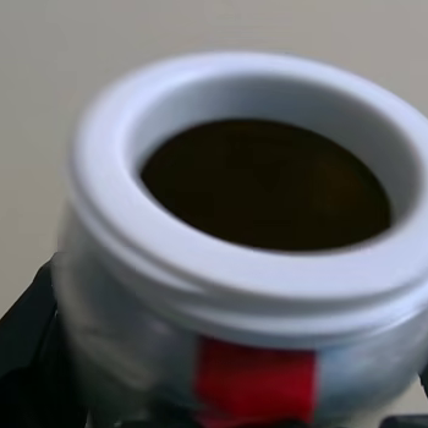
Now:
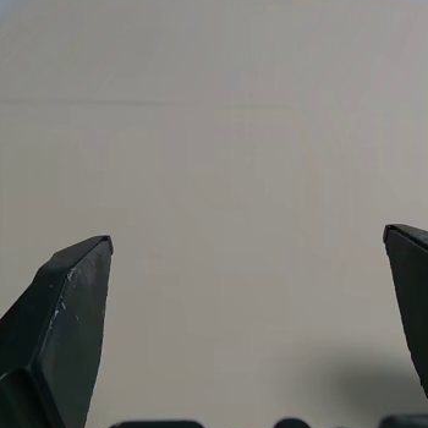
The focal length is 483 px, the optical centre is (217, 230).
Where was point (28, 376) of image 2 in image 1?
on the gripper
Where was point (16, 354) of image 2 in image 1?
on the gripper
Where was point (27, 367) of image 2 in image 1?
on the gripper
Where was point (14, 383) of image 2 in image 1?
on the gripper
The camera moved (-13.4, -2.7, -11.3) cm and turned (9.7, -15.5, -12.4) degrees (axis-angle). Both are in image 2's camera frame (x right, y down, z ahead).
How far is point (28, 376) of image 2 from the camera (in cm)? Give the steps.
Match in image 1: it moves with the camera, so can't triangulate
Estimated depth: about 7.7 cm
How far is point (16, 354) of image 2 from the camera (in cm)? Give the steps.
Match in image 1: it moves with the camera, so can't triangulate
Estimated depth: about 7.8 cm
